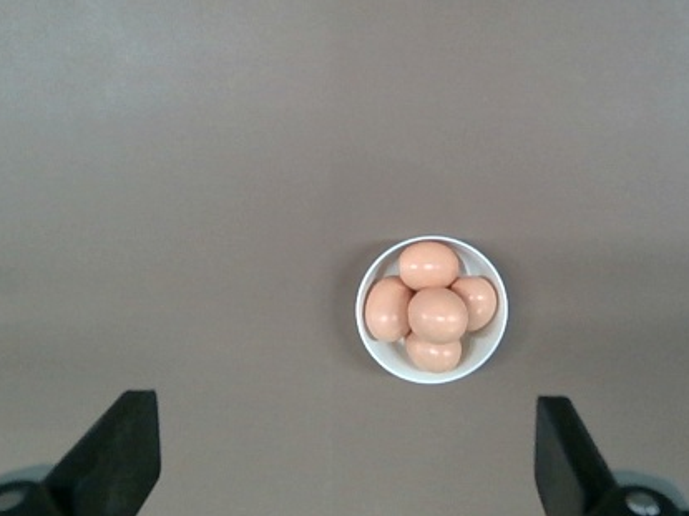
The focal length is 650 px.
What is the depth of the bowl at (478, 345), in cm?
52.1
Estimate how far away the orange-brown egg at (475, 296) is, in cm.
52.0
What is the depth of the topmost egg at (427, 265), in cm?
52.0
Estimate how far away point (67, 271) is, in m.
0.549
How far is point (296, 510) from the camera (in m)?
0.568
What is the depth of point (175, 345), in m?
0.555
